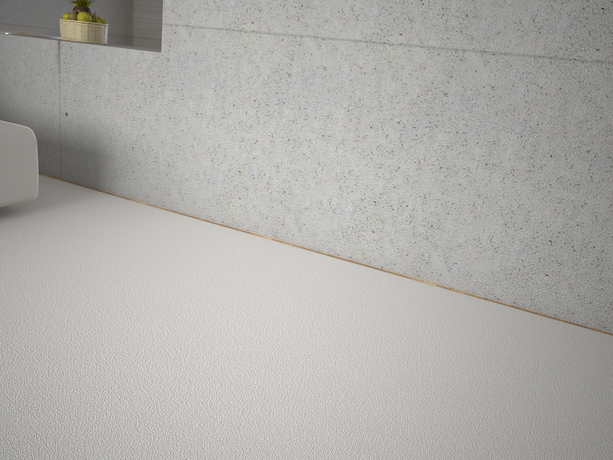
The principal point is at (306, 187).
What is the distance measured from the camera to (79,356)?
1.83m

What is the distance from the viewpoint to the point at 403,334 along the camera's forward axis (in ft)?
7.27

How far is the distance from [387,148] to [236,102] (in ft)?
3.19

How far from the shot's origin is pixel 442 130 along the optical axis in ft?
8.58

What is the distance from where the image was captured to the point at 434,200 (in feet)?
8.83

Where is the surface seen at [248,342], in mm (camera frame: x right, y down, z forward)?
(-224, 594, 2034)

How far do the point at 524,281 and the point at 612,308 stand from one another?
382mm

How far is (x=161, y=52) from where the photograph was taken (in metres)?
3.34

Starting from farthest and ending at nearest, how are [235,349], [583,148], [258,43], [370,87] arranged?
[258,43], [370,87], [583,148], [235,349]

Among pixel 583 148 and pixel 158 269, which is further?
pixel 158 269

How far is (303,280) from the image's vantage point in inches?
104

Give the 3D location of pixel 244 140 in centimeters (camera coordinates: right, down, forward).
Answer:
(-37, -28, 316)

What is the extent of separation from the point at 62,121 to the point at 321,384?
117 inches

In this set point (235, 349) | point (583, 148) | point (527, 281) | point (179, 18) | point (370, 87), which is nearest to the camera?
point (235, 349)

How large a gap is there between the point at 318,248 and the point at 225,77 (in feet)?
3.77

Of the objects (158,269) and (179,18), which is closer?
(158,269)

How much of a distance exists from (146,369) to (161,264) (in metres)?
0.91

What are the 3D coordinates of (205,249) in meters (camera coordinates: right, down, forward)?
(-0.56, 0.34, 2.91)

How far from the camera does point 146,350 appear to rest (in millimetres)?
1908

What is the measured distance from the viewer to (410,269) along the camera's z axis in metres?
2.82

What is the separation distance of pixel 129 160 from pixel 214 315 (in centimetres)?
179

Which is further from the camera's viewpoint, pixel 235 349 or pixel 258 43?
pixel 258 43

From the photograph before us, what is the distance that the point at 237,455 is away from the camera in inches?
57.5
